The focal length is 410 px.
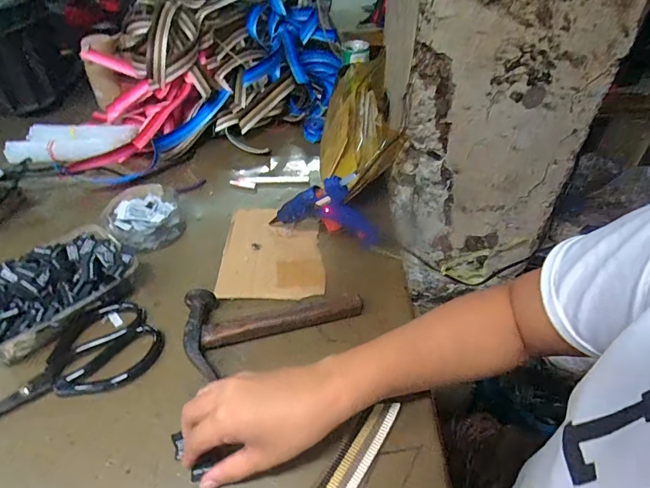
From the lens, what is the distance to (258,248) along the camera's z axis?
52.1 cm

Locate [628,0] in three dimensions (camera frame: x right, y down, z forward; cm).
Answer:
(28.0, -22.5, 37.7)

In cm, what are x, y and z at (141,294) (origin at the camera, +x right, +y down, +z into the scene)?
(-21.4, 5.8, 47.5)

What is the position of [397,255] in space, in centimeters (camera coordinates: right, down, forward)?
(9.1, 1.4, 51.6)

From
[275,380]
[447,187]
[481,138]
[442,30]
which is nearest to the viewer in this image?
[275,380]

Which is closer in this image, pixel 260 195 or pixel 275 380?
pixel 275 380

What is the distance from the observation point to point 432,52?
16.18 inches

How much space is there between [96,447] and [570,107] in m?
0.570

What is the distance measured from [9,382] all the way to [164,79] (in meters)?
0.556

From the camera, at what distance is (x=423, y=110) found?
17.97 inches

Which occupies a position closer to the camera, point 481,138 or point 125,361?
point 125,361

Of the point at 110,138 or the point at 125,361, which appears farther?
the point at 110,138

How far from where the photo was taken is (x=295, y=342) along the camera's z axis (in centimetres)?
42.8

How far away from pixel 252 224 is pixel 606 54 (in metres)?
0.444

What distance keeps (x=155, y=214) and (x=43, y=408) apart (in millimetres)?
254

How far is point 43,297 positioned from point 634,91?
107.0cm

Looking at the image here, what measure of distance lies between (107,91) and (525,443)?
93.7cm

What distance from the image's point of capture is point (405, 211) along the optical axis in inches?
24.44

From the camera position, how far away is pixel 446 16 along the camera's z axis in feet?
1.271

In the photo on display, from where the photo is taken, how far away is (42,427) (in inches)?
14.00

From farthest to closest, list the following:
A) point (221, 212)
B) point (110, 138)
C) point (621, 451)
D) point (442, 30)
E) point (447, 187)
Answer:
1. point (110, 138)
2. point (221, 212)
3. point (447, 187)
4. point (442, 30)
5. point (621, 451)

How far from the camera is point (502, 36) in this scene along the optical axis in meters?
0.393

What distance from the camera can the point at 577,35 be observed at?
39.7 cm
